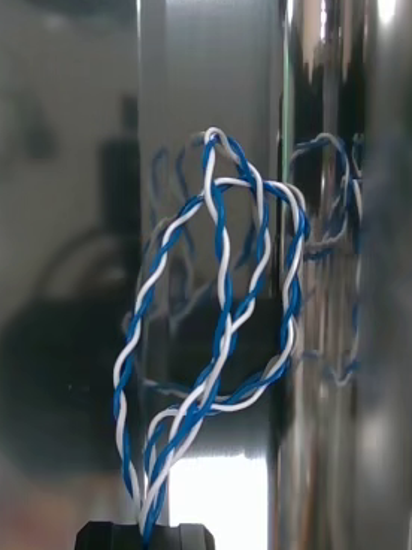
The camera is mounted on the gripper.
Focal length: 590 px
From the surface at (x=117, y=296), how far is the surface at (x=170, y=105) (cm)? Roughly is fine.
About 4 cm apart.
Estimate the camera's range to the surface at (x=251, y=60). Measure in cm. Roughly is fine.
Looks like 12 cm.
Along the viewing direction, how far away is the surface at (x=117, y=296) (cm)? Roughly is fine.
13 cm, roughly.
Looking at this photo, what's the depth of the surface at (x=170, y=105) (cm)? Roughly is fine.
Looks like 12 cm.
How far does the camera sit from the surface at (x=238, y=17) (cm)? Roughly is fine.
12 cm.
